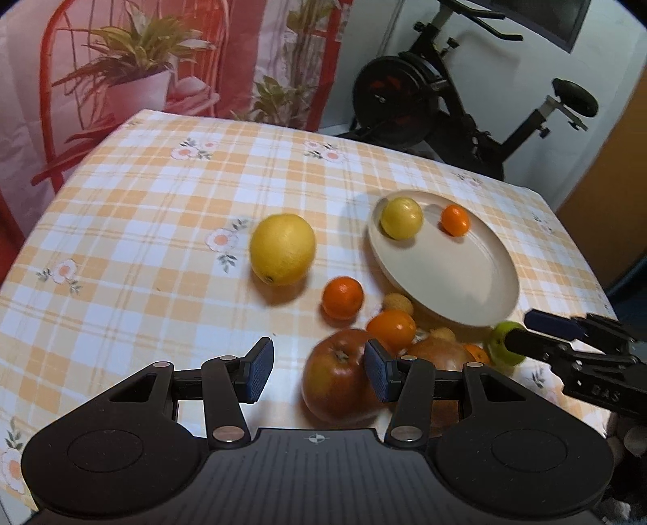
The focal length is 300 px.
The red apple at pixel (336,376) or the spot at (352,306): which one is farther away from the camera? the spot at (352,306)
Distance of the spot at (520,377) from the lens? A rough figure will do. I'd say 0.25 metres.
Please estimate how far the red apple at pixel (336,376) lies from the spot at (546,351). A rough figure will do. 0.15 metres
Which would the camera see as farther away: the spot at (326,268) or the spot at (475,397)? The farther one is the spot at (326,268).
